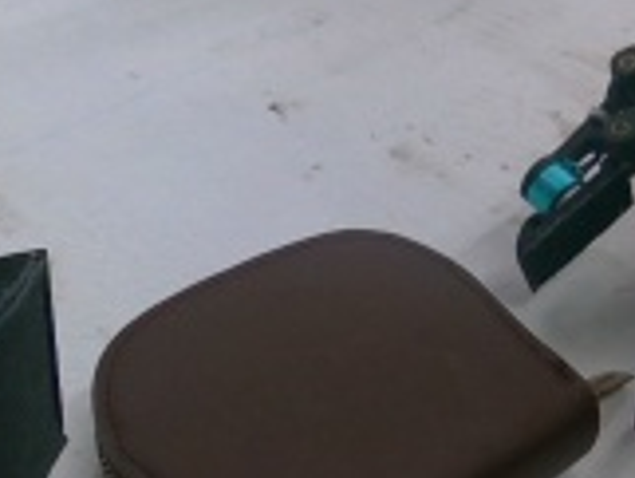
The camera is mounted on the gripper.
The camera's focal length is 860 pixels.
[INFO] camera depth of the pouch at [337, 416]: 7.4 inches
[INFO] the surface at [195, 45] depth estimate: 14.2 inches
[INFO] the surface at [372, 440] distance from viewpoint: 7.3 inches
